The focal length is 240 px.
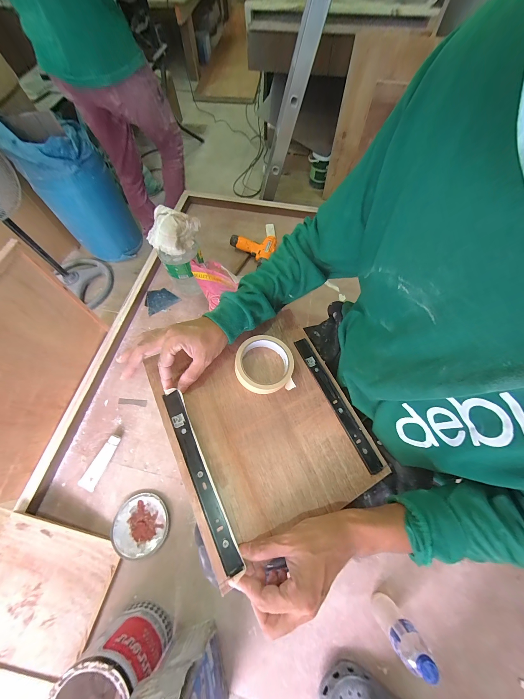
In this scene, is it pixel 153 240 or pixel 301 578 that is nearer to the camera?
pixel 301 578

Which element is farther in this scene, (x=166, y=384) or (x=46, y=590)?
(x=46, y=590)

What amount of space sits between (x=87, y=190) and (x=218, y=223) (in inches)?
23.12

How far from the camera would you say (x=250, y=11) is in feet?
3.404

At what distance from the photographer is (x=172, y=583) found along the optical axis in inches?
24.41

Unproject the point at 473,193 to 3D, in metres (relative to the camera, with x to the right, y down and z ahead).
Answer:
(0.168, -0.124, 0.193)

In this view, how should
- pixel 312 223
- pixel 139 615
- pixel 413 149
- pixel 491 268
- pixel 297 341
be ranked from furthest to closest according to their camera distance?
1. pixel 139 615
2. pixel 297 341
3. pixel 312 223
4. pixel 413 149
5. pixel 491 268

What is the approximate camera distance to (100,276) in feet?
4.271

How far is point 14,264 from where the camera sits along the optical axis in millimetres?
501

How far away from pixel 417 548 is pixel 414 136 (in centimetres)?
41.6

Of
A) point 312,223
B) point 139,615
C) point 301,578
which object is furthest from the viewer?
point 139,615

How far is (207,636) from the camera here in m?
0.529

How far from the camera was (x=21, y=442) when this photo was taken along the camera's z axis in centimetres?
61.3

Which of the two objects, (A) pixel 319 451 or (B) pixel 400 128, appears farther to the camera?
(A) pixel 319 451

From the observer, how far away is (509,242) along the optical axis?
0.586 feet

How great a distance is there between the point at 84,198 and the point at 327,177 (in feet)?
4.491

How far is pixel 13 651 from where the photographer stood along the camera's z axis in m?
0.534

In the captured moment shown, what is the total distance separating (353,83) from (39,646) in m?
2.268

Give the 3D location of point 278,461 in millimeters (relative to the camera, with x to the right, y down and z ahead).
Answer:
(24, 162, 350)

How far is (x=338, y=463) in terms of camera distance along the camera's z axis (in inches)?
14.25

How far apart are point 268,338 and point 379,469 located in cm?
26.4

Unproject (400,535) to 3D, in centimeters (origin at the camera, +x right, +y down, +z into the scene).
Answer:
(16.3, 21.8, 28.3)

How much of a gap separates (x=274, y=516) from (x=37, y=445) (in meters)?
0.723
